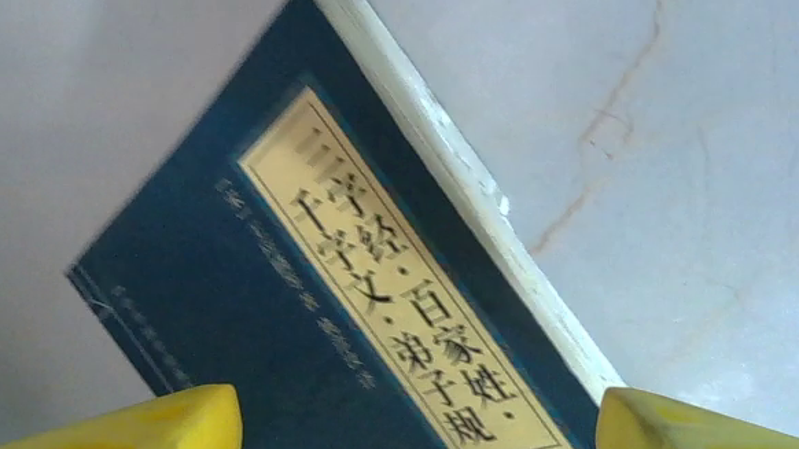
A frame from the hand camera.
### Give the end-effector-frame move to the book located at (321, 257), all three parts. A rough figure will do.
left 0.02 m; up 0.01 m; forward 0.04 m

